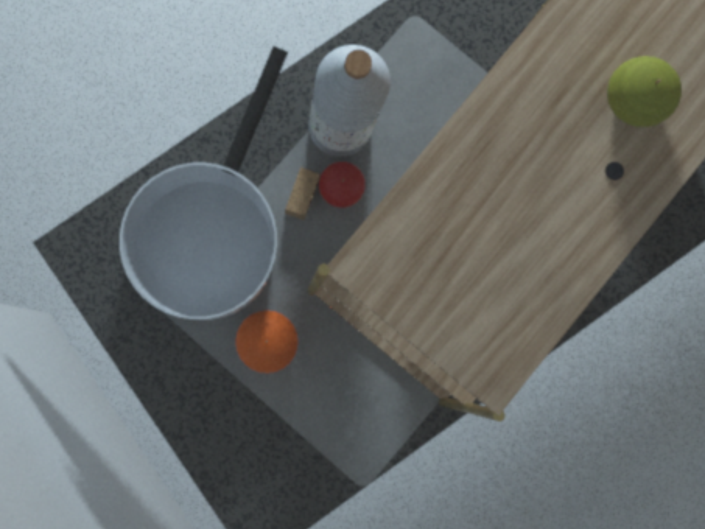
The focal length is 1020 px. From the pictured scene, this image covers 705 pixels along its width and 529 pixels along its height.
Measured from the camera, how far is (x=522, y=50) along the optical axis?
1100 millimetres

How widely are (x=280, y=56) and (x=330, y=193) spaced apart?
0.649 feet

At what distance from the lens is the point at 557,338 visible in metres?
1.07

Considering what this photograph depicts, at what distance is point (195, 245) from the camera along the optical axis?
4.575ft

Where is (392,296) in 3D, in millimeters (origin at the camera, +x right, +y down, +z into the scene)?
(41, 33, 1065)

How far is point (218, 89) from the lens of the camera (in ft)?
6.88

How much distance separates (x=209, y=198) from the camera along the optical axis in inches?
55.19

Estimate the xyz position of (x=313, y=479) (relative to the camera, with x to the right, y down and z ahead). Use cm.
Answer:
(-5.3, 28.8, 138.3)

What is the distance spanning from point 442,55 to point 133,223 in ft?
1.63

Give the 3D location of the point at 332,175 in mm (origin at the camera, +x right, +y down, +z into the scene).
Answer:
(-27, -120, 1367)

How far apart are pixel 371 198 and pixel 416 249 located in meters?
0.36

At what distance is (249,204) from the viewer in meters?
1.41

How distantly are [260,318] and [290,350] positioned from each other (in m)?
0.06

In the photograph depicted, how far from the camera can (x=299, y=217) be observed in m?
1.40

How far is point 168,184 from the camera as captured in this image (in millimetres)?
1357

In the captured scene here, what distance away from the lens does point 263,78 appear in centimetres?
128.8
